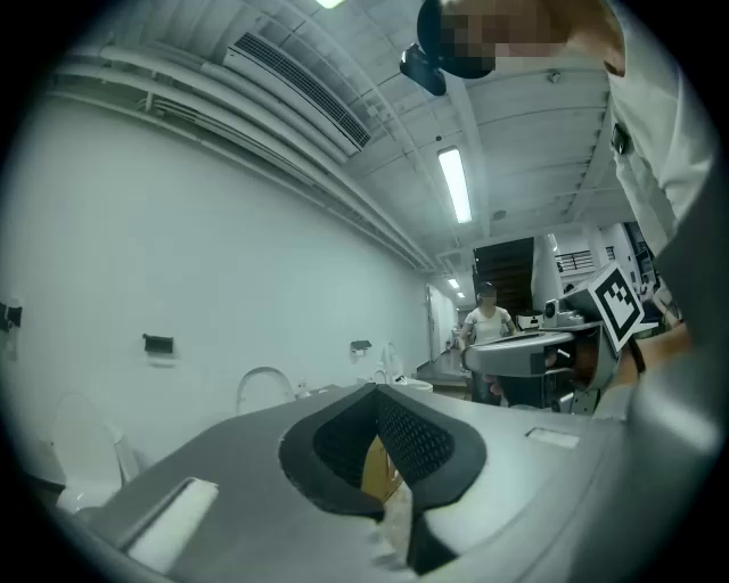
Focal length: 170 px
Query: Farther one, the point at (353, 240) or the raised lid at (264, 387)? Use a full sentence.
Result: From the camera's viewpoint, the farther of the point at (353, 240) and the raised lid at (264, 387) is the point at (353, 240).
